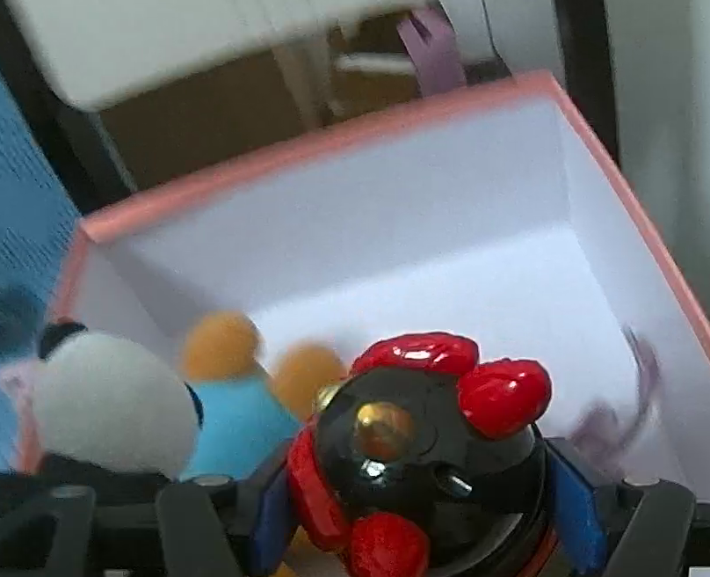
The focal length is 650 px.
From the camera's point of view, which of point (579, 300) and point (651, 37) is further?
point (651, 37)

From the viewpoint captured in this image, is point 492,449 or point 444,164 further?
point 444,164

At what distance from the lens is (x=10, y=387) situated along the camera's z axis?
0.462 m

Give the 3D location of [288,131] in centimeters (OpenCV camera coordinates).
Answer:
(-8.1, -18.6, 75.4)

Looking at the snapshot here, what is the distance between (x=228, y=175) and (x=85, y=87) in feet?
0.345

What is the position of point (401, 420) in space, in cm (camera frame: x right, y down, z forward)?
(0.8, 2.3, 11.2)

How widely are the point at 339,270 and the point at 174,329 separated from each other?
0.122 metres

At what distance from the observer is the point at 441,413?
0.115 m

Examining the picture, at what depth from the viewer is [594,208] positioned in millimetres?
330

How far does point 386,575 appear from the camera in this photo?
10.2cm

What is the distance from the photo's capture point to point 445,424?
0.114m

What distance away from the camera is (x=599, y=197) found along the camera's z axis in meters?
0.312

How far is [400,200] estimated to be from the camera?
0.397m

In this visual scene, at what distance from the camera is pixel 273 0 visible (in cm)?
32.9

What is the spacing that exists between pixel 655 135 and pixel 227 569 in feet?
1.786

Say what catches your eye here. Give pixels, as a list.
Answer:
- box [323, 140]

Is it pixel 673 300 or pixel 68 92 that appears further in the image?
pixel 68 92

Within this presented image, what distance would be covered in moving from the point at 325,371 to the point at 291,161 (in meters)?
0.128
